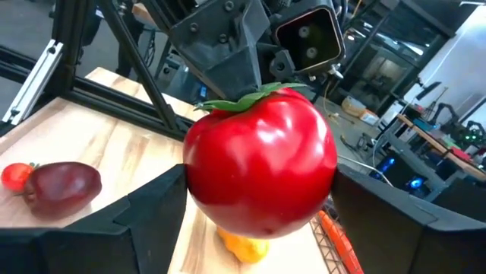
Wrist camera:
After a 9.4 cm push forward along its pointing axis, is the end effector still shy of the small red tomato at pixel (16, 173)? Yes.
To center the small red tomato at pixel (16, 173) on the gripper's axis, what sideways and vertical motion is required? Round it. 28 cm to the left, 9 cm down.
